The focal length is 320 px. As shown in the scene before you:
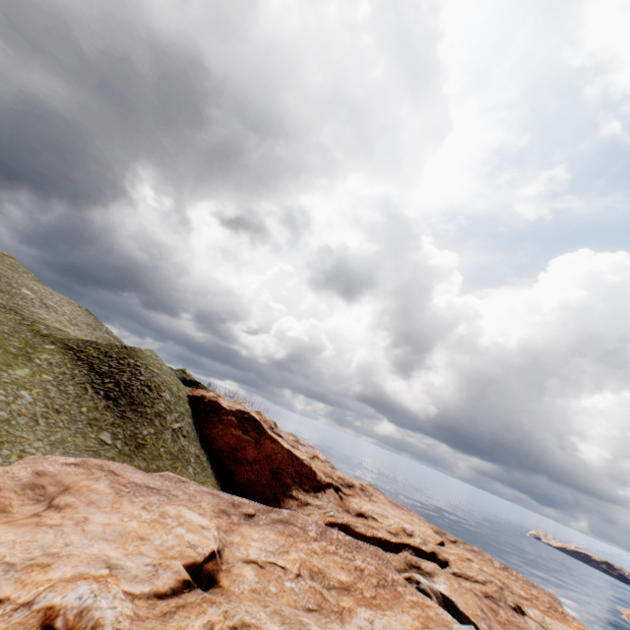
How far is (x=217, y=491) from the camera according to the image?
31031 millimetres

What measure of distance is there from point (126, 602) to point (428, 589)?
2608 centimetres

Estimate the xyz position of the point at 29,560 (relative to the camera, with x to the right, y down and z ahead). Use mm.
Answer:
(-13525, 11616, 14898)

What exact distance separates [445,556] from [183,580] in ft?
123

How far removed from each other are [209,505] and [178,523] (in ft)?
17.5

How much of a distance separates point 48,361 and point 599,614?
5101 inches

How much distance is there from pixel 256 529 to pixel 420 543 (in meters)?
27.2

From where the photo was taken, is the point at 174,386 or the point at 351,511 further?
the point at 351,511

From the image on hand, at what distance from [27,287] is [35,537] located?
57.4 m

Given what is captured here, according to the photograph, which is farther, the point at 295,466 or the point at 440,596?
the point at 295,466

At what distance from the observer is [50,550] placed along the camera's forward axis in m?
15.9

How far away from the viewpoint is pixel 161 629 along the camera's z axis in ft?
42.8

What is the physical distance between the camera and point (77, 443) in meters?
27.2

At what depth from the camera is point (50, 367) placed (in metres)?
33.8

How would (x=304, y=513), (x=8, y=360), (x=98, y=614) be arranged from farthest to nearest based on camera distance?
(x=304, y=513) → (x=8, y=360) → (x=98, y=614)

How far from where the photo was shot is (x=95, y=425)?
30719 mm

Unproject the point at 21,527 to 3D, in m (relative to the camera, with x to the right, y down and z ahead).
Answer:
(-15.71, 11.34, 16.84)

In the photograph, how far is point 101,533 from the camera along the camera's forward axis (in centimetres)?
1844

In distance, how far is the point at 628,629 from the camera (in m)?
76.0

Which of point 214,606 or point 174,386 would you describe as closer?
point 214,606

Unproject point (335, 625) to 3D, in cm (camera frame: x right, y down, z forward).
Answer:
(132, 2024, 2053)

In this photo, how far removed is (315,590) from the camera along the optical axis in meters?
23.4

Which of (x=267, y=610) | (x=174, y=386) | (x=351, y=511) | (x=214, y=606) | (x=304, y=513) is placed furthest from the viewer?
(x=351, y=511)
